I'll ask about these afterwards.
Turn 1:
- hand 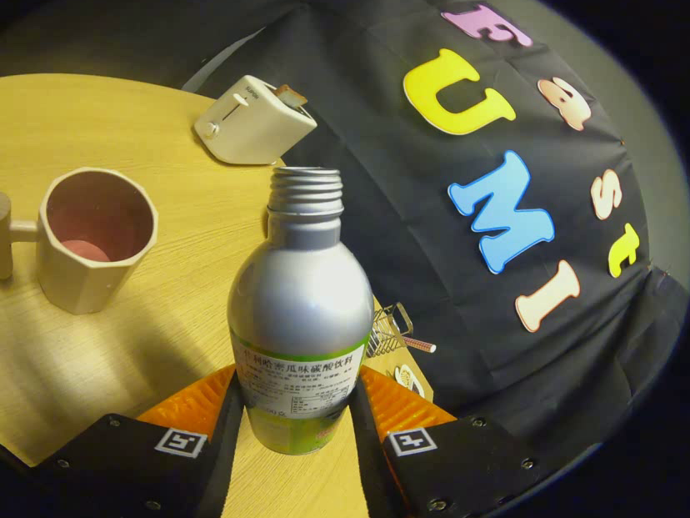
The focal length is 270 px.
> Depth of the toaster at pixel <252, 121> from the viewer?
About 380 mm from the camera.
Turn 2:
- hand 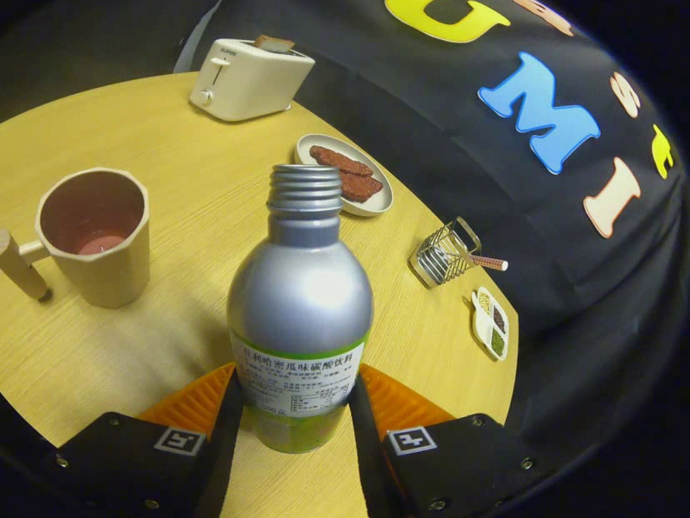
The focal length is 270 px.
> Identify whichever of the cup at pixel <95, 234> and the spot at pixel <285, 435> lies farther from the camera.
The cup at pixel <95, 234>, I'd say.
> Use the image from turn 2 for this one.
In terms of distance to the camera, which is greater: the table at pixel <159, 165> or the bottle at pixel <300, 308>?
The table is deeper.
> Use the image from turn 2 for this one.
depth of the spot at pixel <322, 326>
It's about 88 mm away.
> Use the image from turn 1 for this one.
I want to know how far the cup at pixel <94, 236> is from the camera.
Roughly 164 mm from the viewpoint.
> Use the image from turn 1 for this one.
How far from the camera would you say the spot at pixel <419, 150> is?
Roughly 690 mm.
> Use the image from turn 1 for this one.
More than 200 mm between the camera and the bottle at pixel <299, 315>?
No.
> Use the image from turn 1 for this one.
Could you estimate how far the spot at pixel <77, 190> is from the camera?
It's about 119 mm away.
